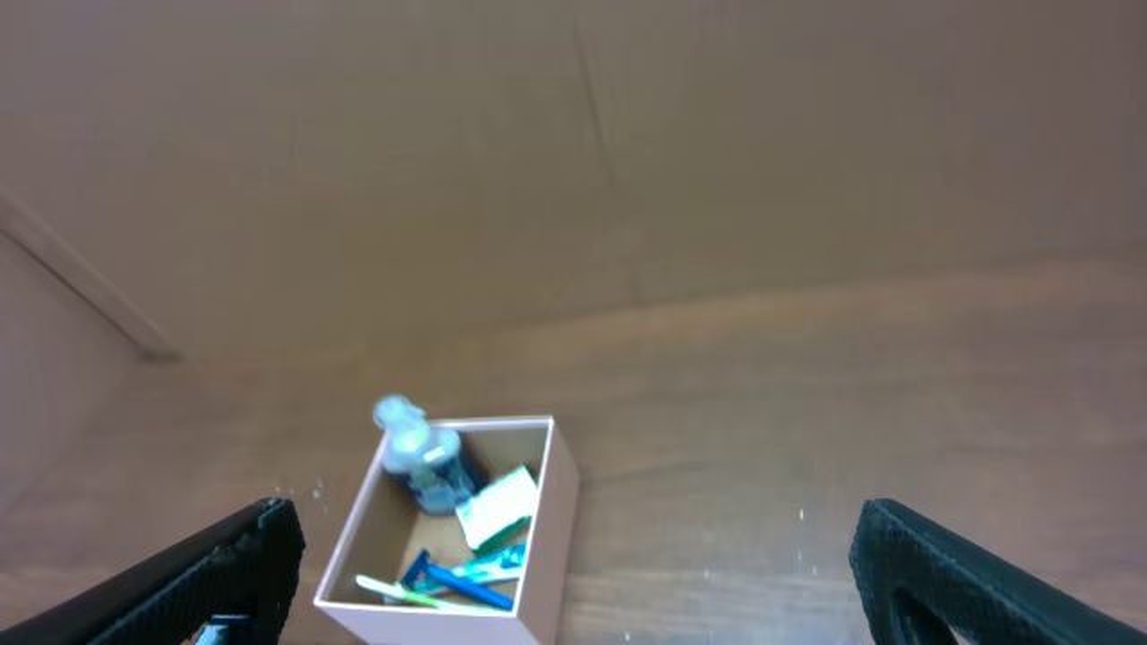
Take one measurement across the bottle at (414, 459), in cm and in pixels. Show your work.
Real size ≈ 7.4 cm
Endpoints: (395, 477), (447, 429)
Size in the image = √((447 - 395)² + (477 - 429)²) = 71 px
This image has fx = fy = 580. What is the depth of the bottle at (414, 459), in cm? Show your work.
Distance = focal length × real size / size in the image = 580 × 7.4 / 71 = 60.5 cm
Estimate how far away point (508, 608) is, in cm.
53.5
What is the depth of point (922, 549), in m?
0.08
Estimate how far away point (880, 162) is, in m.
0.62
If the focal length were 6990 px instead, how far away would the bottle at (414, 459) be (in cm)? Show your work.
Distance = focal length × real size / size in the image = 6990 × 7.4 / 71 = 728.5 cm
